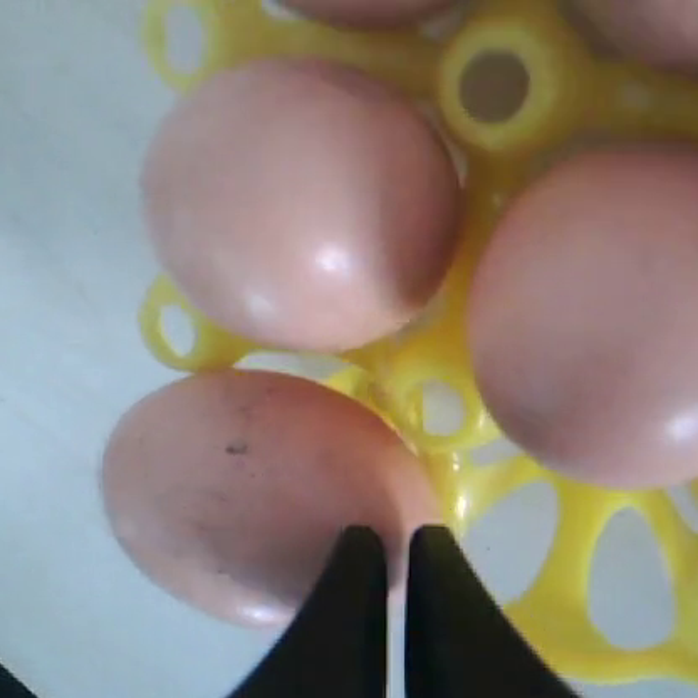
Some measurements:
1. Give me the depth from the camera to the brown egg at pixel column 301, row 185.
around 10.1 cm
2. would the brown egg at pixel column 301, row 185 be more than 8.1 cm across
no
